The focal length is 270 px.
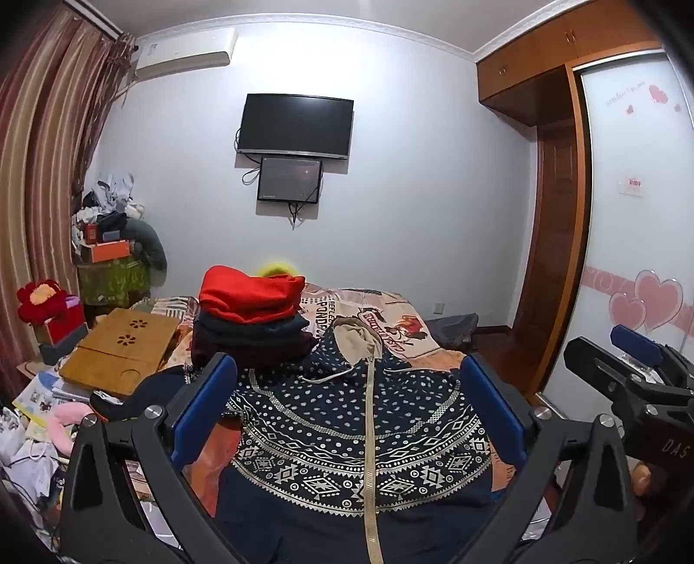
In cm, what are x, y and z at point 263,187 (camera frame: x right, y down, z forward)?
(-53.9, -57.9, 155.1)

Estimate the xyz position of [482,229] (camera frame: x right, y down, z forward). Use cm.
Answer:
(110.4, -41.2, 197.5)

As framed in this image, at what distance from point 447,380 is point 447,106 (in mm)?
2051

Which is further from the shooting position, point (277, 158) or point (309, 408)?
point (277, 158)

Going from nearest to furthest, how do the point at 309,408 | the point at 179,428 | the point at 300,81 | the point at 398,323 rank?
the point at 179,428 < the point at 309,408 < the point at 398,323 < the point at 300,81

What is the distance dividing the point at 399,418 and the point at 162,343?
0.79 m

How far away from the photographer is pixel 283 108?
1.45 m

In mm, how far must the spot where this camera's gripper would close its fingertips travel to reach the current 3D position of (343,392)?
438

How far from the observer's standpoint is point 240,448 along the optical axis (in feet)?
1.17

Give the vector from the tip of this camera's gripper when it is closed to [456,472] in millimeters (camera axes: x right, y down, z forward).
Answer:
(152, 238, 148)

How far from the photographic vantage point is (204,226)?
1608 millimetres

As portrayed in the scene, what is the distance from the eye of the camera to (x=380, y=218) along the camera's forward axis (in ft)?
5.94

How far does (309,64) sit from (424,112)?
93.0cm

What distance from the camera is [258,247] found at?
5.636ft

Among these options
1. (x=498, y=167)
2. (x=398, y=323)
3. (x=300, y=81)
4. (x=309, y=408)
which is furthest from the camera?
(x=498, y=167)

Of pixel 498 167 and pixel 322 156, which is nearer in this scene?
pixel 322 156

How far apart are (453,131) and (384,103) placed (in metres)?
0.58

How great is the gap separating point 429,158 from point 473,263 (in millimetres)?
926

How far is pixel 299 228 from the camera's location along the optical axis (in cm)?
173.6

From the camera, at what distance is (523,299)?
6.745ft

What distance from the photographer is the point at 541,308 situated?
181.3 cm

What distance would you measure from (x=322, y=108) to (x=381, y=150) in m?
0.51

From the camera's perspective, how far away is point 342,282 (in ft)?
6.17

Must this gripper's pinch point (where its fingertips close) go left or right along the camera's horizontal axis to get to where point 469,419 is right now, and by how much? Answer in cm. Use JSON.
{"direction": "right", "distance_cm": 20.3}

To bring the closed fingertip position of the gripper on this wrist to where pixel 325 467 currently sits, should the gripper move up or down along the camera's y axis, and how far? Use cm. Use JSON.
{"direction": "down", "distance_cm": 21.9}

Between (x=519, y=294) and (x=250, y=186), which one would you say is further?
(x=519, y=294)

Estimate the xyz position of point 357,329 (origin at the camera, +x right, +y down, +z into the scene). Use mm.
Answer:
(26, 151, 787)
